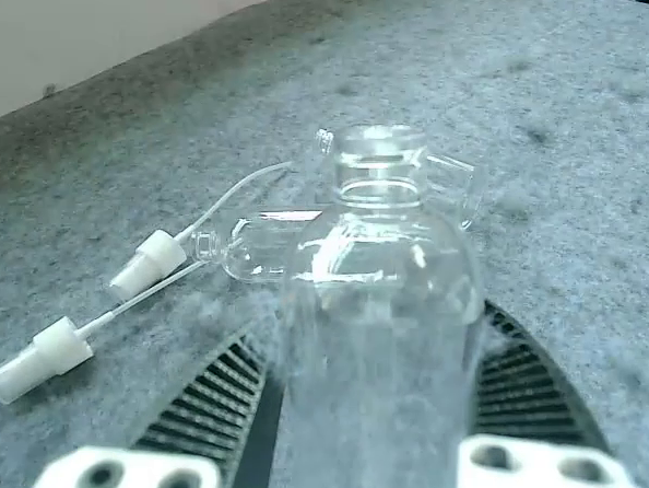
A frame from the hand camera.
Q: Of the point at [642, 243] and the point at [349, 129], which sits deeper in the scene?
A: The point at [349, 129]
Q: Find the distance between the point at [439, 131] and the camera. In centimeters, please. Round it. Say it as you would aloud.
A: Thirty-six centimetres
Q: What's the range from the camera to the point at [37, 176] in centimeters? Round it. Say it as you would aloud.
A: Thirty-five centimetres
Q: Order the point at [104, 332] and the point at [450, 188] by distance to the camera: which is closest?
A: The point at [104, 332]
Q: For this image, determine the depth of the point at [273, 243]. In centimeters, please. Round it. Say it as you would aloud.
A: Twenty-nine centimetres
